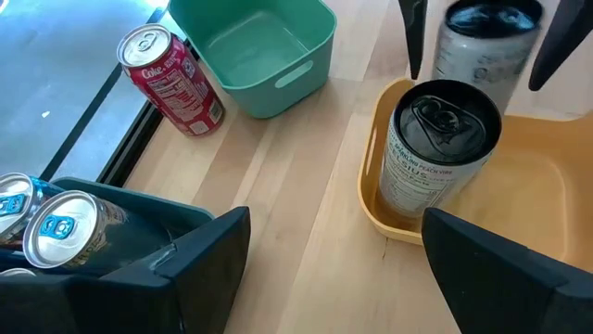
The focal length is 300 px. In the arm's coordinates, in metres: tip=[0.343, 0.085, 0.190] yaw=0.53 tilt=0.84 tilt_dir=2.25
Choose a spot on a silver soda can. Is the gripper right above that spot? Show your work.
Silver soda can: at (441, 147)
Spot straight below the gripper: (345, 285)
Error right in the image ≈ 0.060 m
Error up in the image ≈ 0.051 m
Image right, in the arm's axes = (cos(yaw), sin(yaw)) = (cos(0.53), sin(0.53)) = (0.863, 0.506)
Image up, in the arm's axes = (-sin(yaw), cos(yaw)) = (-0.506, 0.863)
Move = error right × image right + error up × image up = 0.060 × (0.863, 0.506) + 0.051 × (-0.506, 0.863) = (0.026, 0.074) m
Goal = tip + move = (0.343, 0.085) + (0.026, 0.074) = (0.369, 0.159) m
Length of the move = √(0.026² + 0.074²) = 0.078 m
Lined up (within 0.02 m)? 0.078 ≥ 0.02, so no
